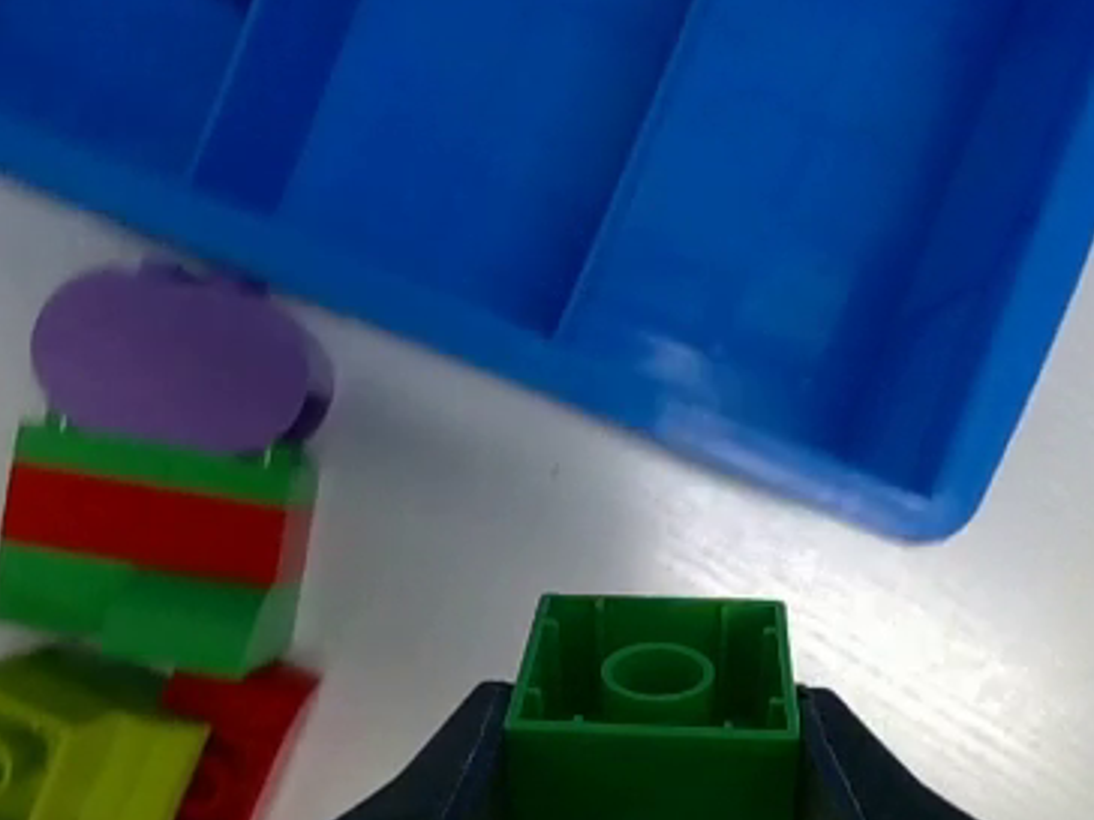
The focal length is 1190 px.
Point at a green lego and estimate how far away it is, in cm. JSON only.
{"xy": [650, 746], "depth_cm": 12.4}
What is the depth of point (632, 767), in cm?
12.5
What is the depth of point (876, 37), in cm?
31.0
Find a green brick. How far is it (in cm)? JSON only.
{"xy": [157, 620], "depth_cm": 26.5}
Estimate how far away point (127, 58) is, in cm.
29.3
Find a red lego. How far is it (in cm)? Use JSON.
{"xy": [250, 716], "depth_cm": 28.4}
